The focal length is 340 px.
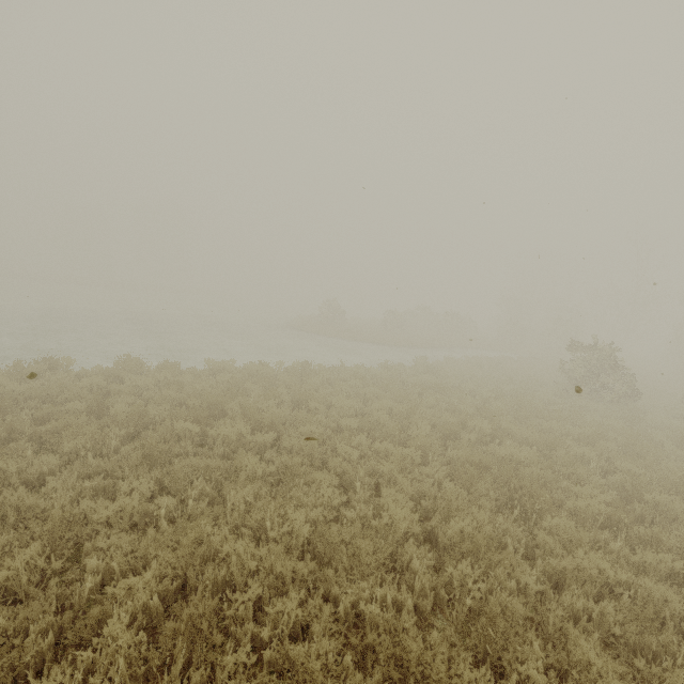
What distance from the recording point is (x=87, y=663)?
3.07 m

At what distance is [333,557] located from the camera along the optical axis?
4.69 m

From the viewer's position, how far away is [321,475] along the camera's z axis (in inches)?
236

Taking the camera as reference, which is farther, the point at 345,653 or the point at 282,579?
the point at 282,579

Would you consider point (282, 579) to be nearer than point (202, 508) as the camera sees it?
Yes

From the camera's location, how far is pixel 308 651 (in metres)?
3.41

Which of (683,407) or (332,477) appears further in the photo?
(683,407)

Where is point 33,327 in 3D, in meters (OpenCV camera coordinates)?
(-16.43, -0.77, 18.22)

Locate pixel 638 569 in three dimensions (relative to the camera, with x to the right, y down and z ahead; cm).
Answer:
(433, 331, 499)

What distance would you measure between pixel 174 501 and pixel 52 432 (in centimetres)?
390

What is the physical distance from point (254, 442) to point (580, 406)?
12679mm

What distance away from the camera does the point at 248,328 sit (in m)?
27.1

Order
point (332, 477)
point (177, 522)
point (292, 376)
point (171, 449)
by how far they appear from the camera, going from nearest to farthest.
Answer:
point (177, 522)
point (332, 477)
point (171, 449)
point (292, 376)

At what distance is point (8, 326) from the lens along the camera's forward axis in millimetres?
17766

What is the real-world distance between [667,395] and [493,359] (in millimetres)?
8355

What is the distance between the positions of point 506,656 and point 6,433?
30.0 ft

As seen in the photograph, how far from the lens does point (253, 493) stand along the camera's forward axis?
227 inches

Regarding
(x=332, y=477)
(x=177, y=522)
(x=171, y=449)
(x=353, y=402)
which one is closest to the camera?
(x=177, y=522)

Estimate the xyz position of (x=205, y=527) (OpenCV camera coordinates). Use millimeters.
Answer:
(-1819, 2476, 4566)

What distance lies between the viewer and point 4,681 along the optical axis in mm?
2957
